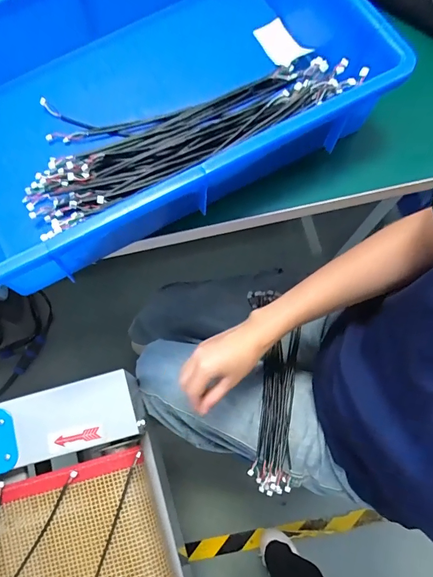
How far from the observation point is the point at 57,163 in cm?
40.0

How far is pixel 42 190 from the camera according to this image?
0.390 m

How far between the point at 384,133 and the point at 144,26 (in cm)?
29.9

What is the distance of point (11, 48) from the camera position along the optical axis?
1.428ft

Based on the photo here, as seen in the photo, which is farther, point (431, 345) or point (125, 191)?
point (125, 191)

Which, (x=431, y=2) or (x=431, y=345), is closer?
(x=431, y=345)

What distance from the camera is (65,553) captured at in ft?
1.243

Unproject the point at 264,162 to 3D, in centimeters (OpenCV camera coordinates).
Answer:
(4.1, -11.2, 37.2)

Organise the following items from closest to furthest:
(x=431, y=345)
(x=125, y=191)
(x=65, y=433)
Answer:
(x=431, y=345) < (x=125, y=191) < (x=65, y=433)

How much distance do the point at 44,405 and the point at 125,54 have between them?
0.430m

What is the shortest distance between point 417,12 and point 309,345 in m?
0.399

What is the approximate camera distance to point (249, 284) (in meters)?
0.604

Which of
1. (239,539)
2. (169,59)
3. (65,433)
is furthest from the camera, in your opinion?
(239,539)

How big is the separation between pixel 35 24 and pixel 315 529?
1.120 m

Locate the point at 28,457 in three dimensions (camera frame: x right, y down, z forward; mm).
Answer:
(-234, 211, 403)

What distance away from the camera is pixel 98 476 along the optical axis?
1.344 feet

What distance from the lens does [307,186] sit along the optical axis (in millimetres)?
437

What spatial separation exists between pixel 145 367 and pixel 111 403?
4.14 inches

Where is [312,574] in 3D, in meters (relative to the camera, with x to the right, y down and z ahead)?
(0.176, 0.533, 0.628)

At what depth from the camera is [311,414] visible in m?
0.504

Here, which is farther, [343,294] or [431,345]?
[343,294]

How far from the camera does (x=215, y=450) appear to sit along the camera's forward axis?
0.553 m

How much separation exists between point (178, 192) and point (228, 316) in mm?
295
